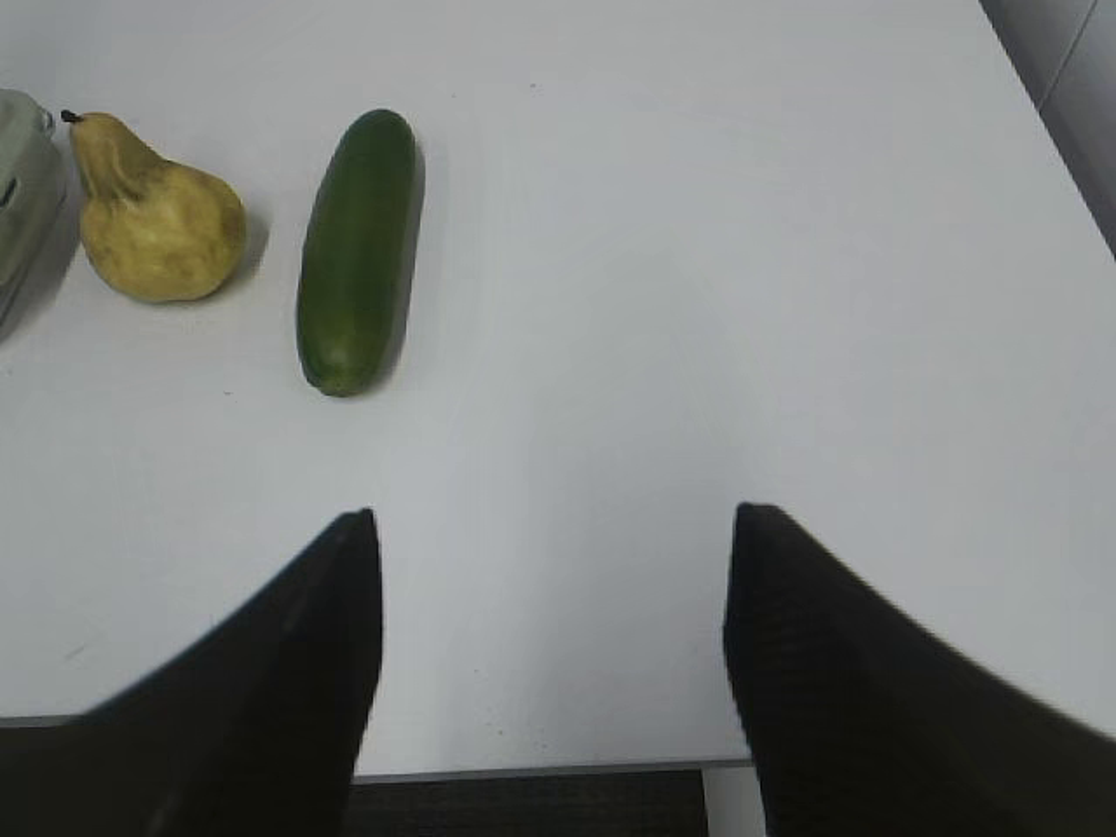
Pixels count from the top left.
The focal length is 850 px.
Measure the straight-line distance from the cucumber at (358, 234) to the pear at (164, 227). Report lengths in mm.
Best guess: 84 millimetres.

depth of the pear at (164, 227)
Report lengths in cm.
The pear at (164, 227) sits about 38.3 centimetres away.

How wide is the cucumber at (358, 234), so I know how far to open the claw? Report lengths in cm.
roughly 4.7 centimetres

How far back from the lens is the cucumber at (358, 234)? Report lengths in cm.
Close to 39.2 centimetres.

